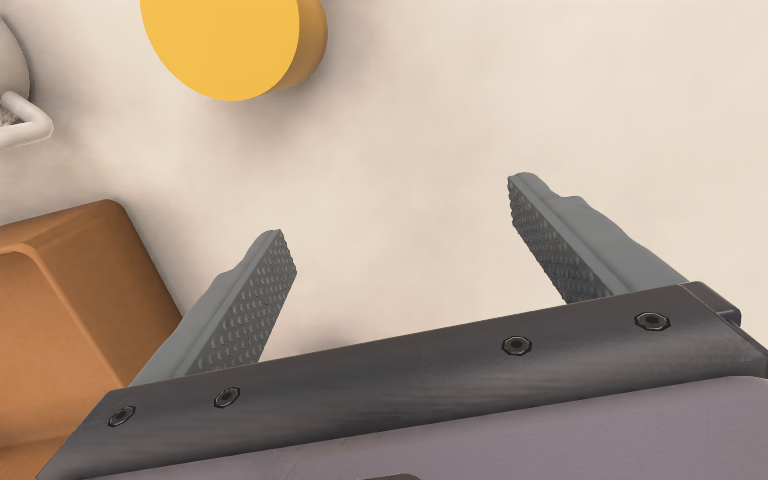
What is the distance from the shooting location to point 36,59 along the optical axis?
0.26m

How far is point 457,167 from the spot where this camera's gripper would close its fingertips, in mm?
109

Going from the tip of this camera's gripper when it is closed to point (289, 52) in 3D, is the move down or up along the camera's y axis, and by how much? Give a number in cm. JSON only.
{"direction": "up", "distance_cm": 7.5}

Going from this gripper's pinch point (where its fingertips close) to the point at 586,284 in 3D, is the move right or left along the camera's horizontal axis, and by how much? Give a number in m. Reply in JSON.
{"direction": "right", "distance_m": 0.046}

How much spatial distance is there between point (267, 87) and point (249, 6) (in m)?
0.03

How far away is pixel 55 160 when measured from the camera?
281 millimetres

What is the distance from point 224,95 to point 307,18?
5.1 centimetres

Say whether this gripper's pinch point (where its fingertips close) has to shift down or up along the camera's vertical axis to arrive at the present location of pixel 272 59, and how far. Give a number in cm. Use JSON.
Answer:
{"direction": "up", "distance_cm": 7.2}

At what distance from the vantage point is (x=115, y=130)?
0.27 m

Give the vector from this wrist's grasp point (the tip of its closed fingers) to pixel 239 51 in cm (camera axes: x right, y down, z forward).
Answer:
(-6.7, -7.5, -0.9)

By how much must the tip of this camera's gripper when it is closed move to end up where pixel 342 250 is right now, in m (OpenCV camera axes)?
(-0.036, 0.013, 0.117)

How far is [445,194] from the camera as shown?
284mm

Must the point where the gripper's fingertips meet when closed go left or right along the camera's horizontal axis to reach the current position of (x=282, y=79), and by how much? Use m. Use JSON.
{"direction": "left", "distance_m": 0.051}

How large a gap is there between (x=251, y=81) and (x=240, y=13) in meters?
0.03

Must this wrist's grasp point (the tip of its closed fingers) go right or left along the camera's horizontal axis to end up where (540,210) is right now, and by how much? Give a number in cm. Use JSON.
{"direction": "right", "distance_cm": 4.6}

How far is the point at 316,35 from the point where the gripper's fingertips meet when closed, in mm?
110

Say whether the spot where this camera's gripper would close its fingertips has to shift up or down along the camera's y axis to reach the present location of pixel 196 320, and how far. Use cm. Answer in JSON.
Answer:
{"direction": "down", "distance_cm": 3.0}

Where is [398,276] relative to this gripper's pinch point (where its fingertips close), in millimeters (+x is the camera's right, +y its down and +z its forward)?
(5, 33, 125)

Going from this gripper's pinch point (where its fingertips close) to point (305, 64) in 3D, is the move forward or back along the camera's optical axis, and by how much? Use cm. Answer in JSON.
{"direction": "forward", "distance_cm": 2.5}

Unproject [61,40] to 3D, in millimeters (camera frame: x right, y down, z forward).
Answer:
(-195, -121, 250)
